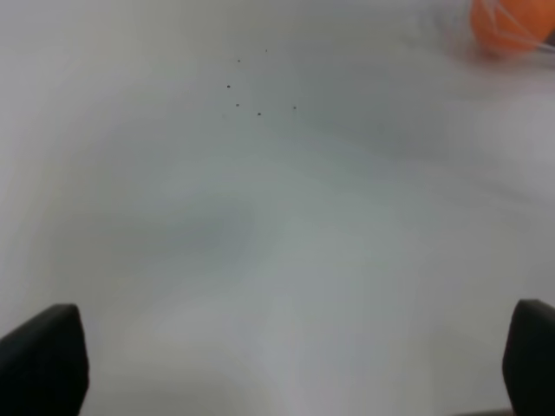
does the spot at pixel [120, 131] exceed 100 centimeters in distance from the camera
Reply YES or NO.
NO
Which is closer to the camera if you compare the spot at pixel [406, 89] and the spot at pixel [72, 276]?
Of the spot at pixel [406, 89] and the spot at pixel [72, 276], the one in front from the camera's view is the spot at pixel [72, 276].
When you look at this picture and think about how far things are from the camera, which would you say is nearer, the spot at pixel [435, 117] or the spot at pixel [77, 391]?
Of the spot at pixel [435, 117] and the spot at pixel [77, 391], the lower depth value goes to the spot at pixel [77, 391].
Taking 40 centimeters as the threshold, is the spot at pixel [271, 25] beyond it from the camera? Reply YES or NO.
YES
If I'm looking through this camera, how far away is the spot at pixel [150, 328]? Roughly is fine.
From where the picture was taken, the spot at pixel [150, 328] is about 39 centimeters away.
